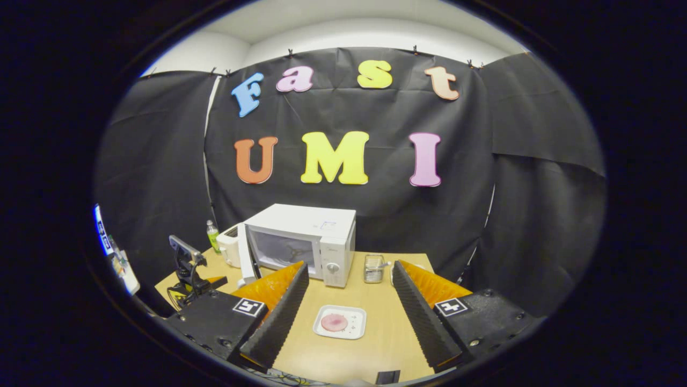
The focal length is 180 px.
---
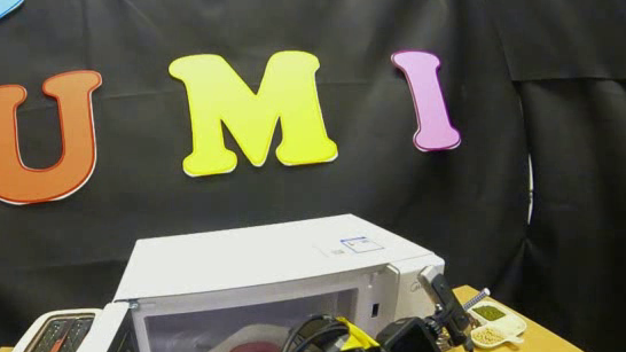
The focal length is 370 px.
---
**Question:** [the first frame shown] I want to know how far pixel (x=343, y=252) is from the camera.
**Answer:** Roughly 19.5 inches

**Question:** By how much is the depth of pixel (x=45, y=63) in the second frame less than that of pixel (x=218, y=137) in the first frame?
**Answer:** 9.4 inches

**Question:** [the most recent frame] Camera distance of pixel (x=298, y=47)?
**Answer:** Roughly 32.5 inches

